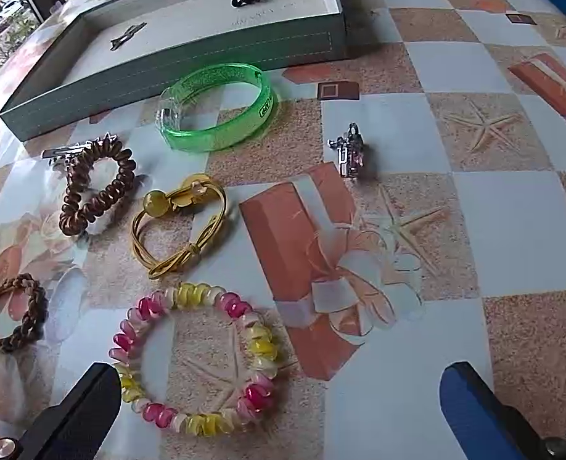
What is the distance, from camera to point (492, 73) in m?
0.21

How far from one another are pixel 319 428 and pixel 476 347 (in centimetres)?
6.6

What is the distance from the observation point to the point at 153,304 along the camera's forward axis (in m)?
0.15

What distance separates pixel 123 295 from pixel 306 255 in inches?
3.46

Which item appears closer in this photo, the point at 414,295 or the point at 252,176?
the point at 414,295

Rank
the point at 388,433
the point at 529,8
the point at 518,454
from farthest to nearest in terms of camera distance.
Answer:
the point at 529,8
the point at 388,433
the point at 518,454

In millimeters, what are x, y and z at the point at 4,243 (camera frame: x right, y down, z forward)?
(-190, 6, 209)

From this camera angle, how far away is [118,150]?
204 millimetres

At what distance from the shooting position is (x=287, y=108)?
22.0 centimetres

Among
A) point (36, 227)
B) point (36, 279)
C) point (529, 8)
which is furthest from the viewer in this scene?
point (529, 8)

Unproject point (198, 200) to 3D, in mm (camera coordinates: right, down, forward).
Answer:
(-42, -15, 186)

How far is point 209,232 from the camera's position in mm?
169

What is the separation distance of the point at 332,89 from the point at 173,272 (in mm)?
145

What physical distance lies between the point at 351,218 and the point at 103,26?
417 millimetres

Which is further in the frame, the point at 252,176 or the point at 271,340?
the point at 252,176

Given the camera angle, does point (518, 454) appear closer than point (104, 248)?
Yes

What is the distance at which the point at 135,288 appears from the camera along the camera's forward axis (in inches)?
6.60

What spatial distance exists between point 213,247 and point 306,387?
0.08 m

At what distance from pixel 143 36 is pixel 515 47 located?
1.105 feet

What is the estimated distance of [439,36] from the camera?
0.24 meters

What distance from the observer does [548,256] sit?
5.44 inches

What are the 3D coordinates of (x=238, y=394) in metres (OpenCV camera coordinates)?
(-0.017, 0.062, 0.133)

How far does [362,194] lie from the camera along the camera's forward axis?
174mm
